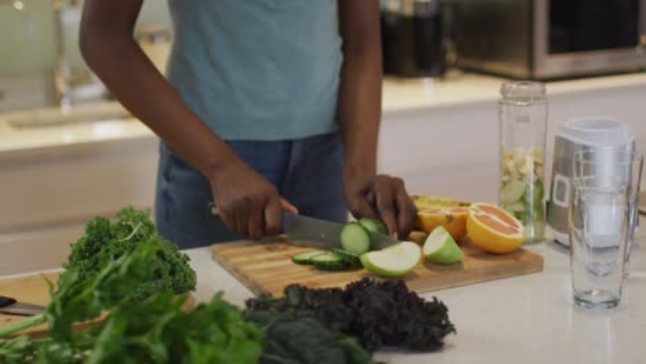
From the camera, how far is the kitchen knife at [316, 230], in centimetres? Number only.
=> 233.1
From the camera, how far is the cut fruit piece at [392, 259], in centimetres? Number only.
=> 219.5
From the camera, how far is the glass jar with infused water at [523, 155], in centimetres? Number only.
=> 238.1
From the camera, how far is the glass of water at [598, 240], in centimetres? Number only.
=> 207.0
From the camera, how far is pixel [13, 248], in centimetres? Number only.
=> 318.0
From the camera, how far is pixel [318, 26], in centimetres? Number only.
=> 264.4
